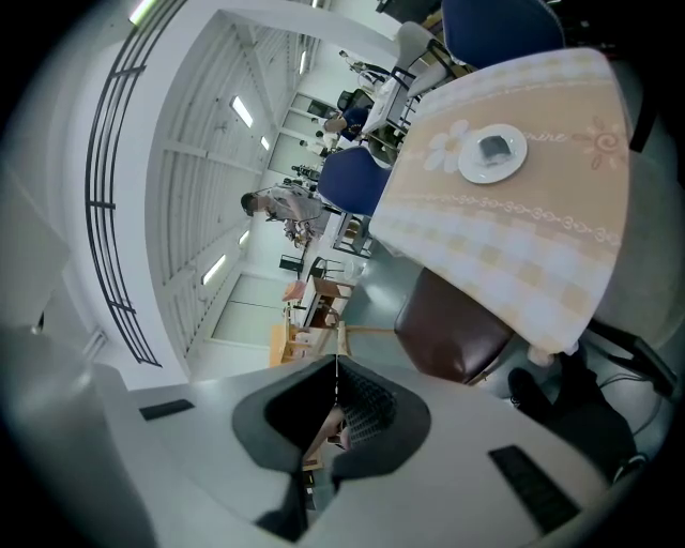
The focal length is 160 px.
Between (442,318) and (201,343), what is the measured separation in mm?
4543

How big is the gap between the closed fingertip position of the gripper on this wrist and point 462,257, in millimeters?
288

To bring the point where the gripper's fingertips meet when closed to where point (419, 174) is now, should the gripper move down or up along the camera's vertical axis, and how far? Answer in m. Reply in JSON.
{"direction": "up", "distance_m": 0.339}

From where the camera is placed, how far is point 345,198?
96.0 centimetres

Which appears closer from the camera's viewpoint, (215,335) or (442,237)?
(442,237)

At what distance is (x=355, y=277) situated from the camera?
2257 mm

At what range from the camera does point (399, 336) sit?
0.640m

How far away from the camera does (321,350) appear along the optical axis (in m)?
2.635

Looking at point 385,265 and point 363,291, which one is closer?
point 385,265

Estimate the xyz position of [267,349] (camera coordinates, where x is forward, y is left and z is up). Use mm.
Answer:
(3703, 1814, -1840)

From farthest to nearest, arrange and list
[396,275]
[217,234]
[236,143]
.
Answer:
1. [217,234]
2. [236,143]
3. [396,275]

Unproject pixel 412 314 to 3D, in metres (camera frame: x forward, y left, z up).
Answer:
(0.611, -0.298, -0.151)

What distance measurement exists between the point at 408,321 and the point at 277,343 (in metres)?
3.875

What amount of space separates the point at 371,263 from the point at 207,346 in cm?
403.1

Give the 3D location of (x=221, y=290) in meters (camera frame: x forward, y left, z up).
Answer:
(4.478, 3.742, -0.438)

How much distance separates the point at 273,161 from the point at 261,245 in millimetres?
2881

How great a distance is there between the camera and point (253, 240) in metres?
5.072

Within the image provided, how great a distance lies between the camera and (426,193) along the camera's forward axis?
355 millimetres

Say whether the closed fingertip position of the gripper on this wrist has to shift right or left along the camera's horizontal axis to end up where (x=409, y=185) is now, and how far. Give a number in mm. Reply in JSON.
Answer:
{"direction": "right", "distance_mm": 216}

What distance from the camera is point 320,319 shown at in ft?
7.276

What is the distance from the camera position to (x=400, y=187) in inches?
17.84

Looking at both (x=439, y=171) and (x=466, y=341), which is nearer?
(x=439, y=171)

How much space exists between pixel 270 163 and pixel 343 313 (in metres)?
5.351

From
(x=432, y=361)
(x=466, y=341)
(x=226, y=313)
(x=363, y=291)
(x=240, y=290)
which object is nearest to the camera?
(x=466, y=341)

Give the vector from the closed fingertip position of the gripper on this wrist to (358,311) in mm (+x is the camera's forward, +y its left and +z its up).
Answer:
(1656, -220, -338)

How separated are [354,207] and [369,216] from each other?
132 mm

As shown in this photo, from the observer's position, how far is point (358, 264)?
2.250 m
